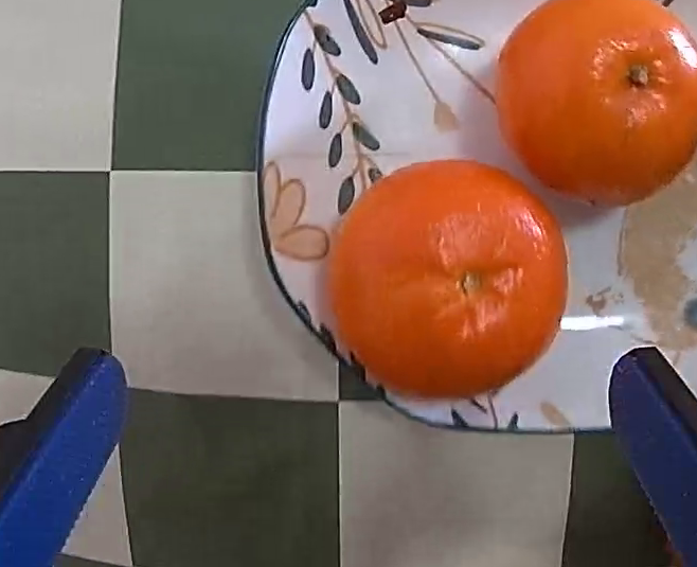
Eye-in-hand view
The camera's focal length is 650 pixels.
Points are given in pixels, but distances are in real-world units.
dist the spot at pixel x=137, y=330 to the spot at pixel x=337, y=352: 0.076 m.
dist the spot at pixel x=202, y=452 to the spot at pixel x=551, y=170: 0.145 m.
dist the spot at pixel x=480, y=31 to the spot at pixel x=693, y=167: 0.084 m.
